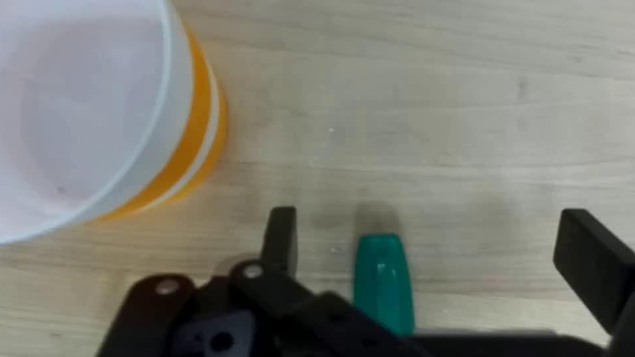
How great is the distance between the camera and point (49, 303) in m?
0.173

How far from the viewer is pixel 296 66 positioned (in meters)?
0.177

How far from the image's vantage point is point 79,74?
0.166 m

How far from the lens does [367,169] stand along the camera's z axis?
0.578ft

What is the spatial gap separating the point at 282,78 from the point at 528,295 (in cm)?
12.1

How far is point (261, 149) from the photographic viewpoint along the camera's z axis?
0.176 metres

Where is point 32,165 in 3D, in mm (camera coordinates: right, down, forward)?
(-91, -4, 160)

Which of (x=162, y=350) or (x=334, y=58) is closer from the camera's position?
(x=162, y=350)

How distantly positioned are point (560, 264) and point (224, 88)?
0.424ft

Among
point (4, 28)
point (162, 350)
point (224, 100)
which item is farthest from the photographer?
point (224, 100)

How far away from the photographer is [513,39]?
0.587ft

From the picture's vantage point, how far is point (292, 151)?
17.6 centimetres

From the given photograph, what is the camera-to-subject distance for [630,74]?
0.179 metres

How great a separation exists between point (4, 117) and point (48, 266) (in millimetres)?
54

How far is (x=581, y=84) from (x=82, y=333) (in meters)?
0.202

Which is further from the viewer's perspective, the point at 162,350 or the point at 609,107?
the point at 609,107

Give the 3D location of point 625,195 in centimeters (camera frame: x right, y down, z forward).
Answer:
(11.5, 0.6, 17.7)

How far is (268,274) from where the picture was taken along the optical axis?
0.378 feet

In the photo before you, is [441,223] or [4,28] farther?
[441,223]

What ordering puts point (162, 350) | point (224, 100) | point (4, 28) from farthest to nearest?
point (224, 100), point (4, 28), point (162, 350)

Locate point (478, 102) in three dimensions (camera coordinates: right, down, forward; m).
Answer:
(0.060, -0.028, 0.178)

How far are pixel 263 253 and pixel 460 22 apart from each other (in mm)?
116

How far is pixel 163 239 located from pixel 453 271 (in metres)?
0.105
